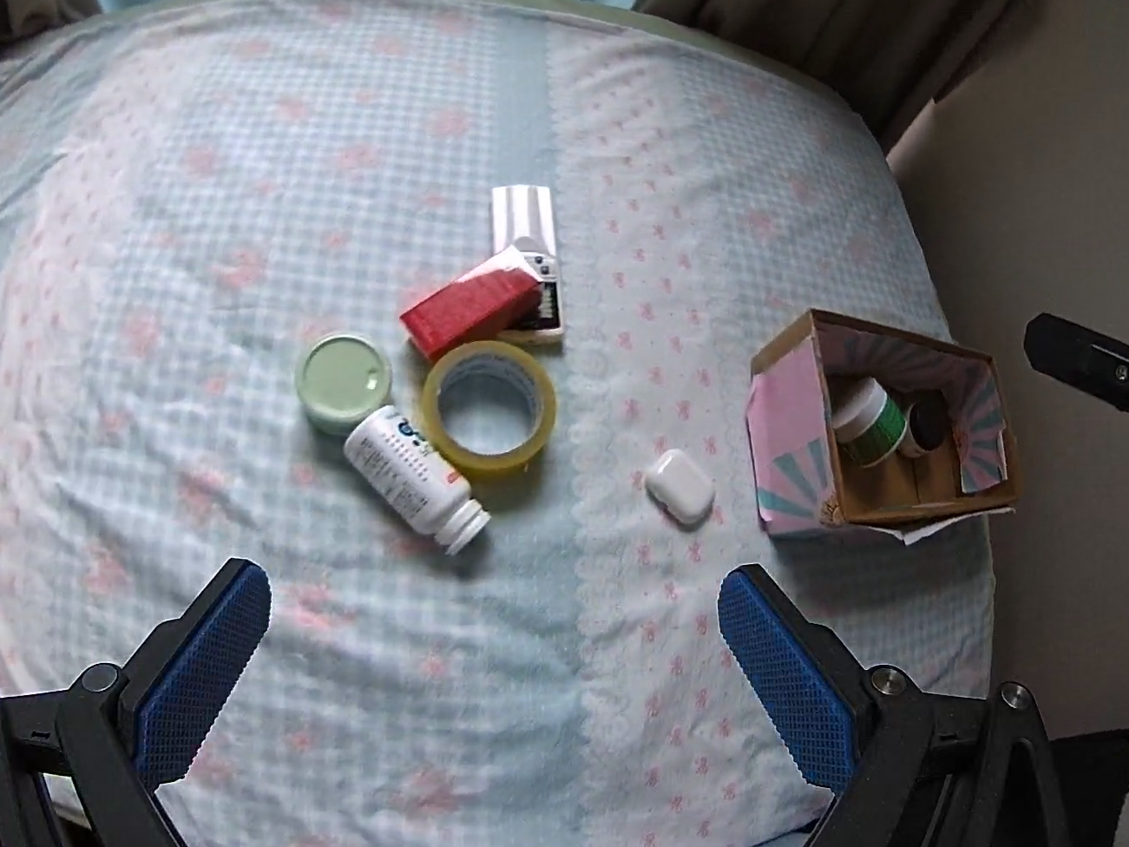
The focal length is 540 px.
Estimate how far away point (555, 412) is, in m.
0.387
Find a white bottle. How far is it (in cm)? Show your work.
Position in the image: (410, 476)
Edge pixels: (360, 424), (473, 540)
Size in pixels = √((473 - 360)² + (540 - 424)²) = 162 px
True size ≈ 10.8 cm
Depth = focal length × true size / size in pixels = 540 × 10.8 / 162 = 36.0 cm
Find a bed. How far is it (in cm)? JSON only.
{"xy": [149, 248], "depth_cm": 40.9}
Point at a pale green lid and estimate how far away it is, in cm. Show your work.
Position in the image: (341, 383)
Edge pixels: (303, 410), (380, 352)
Size in pixels = √((380 - 303)² + (410 - 352)²) = 96 px
True size ≈ 6.8 cm
Depth = focal length × true size / size in pixels = 540 × 6.8 / 96 = 38.2 cm
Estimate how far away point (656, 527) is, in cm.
40.6
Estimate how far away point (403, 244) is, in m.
0.450
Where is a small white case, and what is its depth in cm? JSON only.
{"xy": [678, 489], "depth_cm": 40.5}
